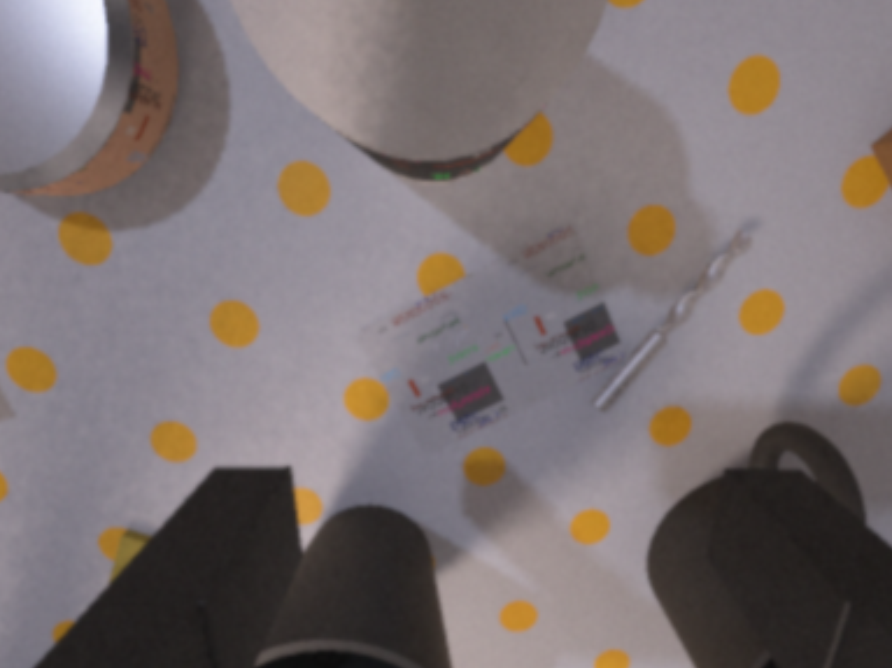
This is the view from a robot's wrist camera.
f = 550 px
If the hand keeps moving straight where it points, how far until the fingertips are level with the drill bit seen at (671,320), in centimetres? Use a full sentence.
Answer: In the gripper's forward direction, the gap from the tips to the drill bit seen at (671,320) measures 10.3 cm.
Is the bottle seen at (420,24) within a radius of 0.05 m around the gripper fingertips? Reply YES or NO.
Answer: NO
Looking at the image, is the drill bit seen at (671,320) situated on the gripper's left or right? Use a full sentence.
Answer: In the photo, the drill bit seen at (671,320) is found to the right of the gripper.
